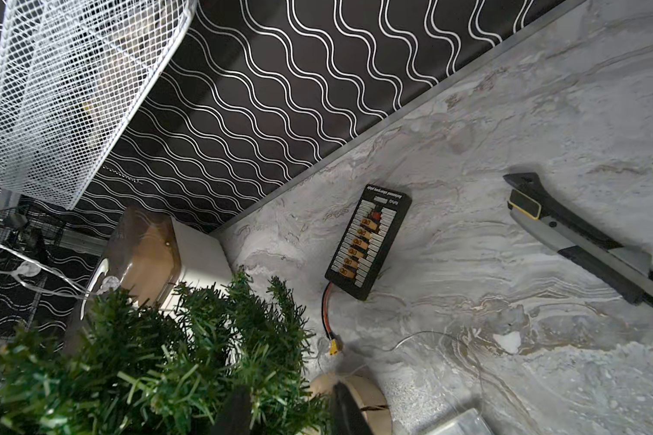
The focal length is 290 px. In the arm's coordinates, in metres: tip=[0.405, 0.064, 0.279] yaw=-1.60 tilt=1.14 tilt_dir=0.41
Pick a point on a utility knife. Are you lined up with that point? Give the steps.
Utility knife: pixel (593, 244)
Where the gripper would land if lowered vertically: (493, 406)
Gap right in the image ≈ 0.109 m
Gap up in the image ≈ 0.111 m
Image right, in the arm's axes = (cos(yaw), sin(yaw)) = (cos(-1.60), sin(-1.60)) = (-0.029, -1.000)
Image up, in the arm's axes = (-sin(yaw), cos(yaw)) = (1.000, -0.029)
Move = gap right × image right + gap up × image up = 0.109 × (-0.029, -1.000) + 0.111 × (1.000, -0.029) = (0.108, -0.112) m
New position = tip + move = (0.405, 0.064) + (0.108, -0.112) = (0.513, -0.048) m
Length of the move = √(0.108² + (-0.112)²) = 0.156 m
Lined up (within 0.02 m)? 0.156 ≥ 0.02, so no
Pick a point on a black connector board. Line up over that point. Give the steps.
Black connector board: pixel (369, 239)
Where the gripper would land if lowered vertically: (493, 406)
Gap right in the image ≈ -0.091 m
Gap up in the image ≈ 0.185 m
Image right, in the arm's axes = (cos(yaw), sin(yaw)) = (cos(-1.60), sin(-1.60)) = (-0.029, -1.000)
Image up, in the arm's axes = (-sin(yaw), cos(yaw)) = (1.000, -0.029)
Move = gap right × image right + gap up × image up = -0.091 × (-0.029, -1.000) + 0.185 × (1.000, -0.029) = (0.188, 0.086) m
New position = tip + move = (0.405, 0.064) + (0.188, 0.086) = (0.593, 0.150) m
Length of the move = √(0.188² + 0.086²) = 0.207 m
Lined up to begin with (within 0.02 m)? 0.207 ≥ 0.02, so no
